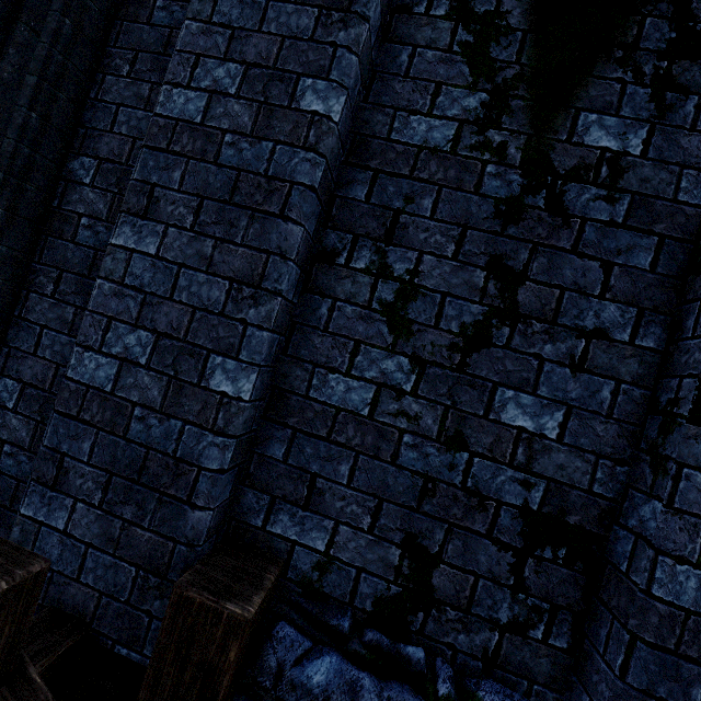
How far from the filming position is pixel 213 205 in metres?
1.81

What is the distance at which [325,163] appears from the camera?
1.82 meters

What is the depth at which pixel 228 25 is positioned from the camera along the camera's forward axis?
1.88 metres

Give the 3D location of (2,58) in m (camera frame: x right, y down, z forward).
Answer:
(-2.76, -2.31, 2.78)

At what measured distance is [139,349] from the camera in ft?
5.94

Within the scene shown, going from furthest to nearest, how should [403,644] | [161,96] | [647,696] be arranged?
[161,96], [403,644], [647,696]

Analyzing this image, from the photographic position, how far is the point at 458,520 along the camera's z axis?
1824 mm

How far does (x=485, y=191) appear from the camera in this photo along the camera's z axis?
6.32 ft

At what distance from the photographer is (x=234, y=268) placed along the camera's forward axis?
1.77m

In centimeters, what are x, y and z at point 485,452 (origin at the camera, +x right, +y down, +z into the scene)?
(71, 54, 183)

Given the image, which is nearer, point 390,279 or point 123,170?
point 390,279

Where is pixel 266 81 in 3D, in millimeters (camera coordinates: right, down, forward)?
(-436, -1400, 1824)

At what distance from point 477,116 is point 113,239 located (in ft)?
6.90

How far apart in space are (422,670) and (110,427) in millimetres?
1975

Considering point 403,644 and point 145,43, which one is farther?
point 145,43

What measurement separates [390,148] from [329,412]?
155cm

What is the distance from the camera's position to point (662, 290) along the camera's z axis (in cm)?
178

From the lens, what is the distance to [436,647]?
1795 mm

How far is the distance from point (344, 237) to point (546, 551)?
1.96 meters

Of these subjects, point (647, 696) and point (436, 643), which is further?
point (436, 643)

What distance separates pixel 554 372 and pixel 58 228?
3.11 m

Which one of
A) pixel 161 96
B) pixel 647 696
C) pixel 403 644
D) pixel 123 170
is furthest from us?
pixel 123 170

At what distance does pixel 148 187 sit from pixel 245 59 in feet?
2.79
